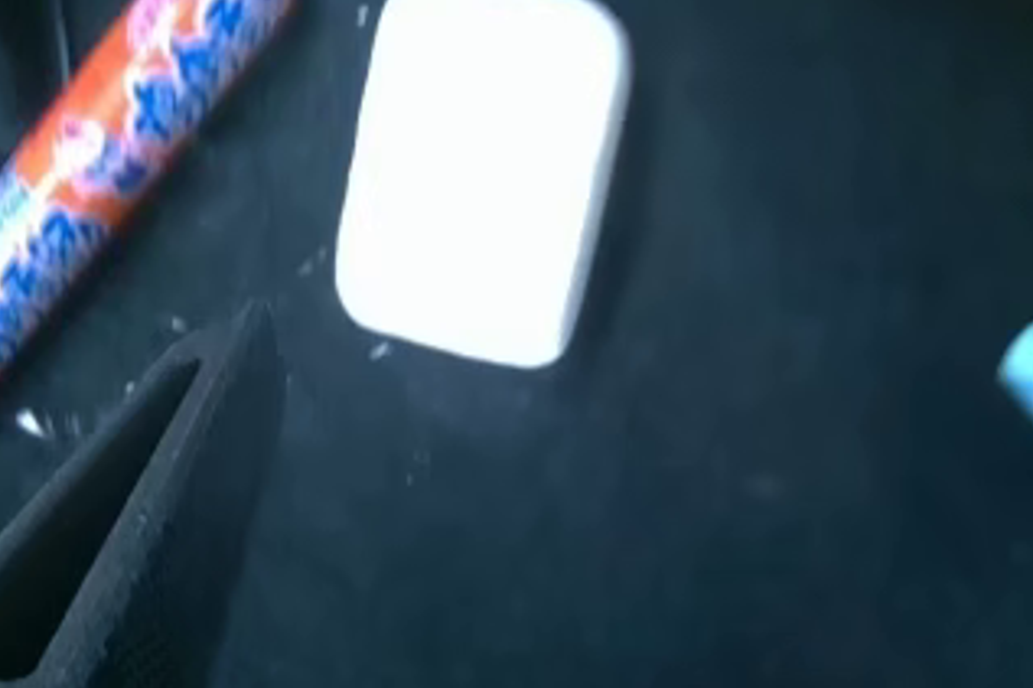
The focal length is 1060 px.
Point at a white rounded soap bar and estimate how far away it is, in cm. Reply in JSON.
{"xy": [493, 105], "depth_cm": 24.3}
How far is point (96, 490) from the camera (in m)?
0.10
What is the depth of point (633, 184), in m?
0.26
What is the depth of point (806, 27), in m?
0.24
